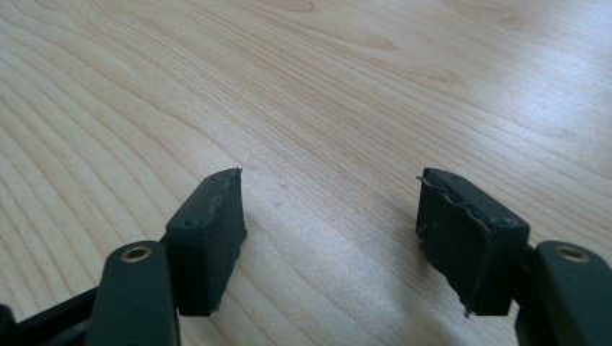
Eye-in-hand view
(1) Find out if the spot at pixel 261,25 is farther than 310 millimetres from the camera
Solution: No
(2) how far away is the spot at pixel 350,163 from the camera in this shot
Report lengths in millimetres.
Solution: 121 millimetres
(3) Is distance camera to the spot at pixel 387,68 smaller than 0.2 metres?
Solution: Yes
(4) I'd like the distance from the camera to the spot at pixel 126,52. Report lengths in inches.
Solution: 6.1 inches
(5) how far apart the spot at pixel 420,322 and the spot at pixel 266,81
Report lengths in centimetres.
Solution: 11.4 centimetres
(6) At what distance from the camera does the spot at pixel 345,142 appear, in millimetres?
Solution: 126 millimetres
